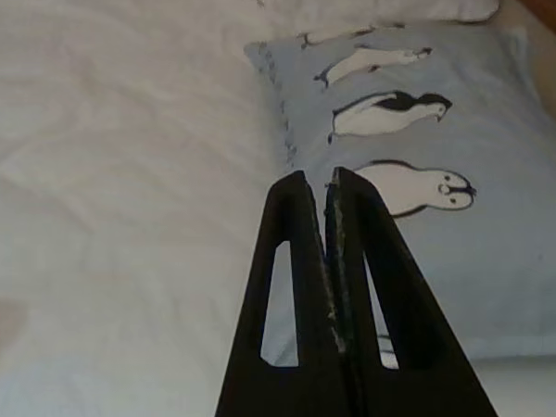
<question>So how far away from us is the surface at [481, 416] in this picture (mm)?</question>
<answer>77 millimetres</answer>
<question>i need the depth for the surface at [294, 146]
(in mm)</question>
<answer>626 millimetres</answer>
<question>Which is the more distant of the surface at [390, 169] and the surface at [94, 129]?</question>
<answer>the surface at [94, 129]</answer>
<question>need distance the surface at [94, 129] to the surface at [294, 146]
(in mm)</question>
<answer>282 millimetres</answer>
